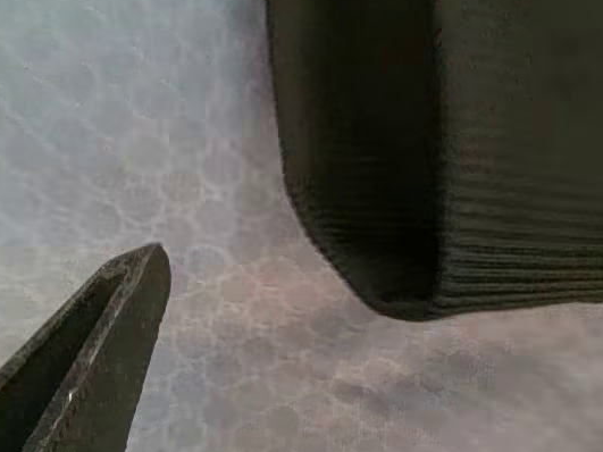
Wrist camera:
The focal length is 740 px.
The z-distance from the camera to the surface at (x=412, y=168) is 13.1 cm.
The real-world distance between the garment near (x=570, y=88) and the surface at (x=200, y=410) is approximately 9.4 cm.
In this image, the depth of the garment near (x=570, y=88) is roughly 12.9 cm.
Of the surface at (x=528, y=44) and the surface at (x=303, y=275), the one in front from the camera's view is the surface at (x=528, y=44).
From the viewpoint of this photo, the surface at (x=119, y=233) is 14.4 cm away.
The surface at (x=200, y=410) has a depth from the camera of 15.0 cm.
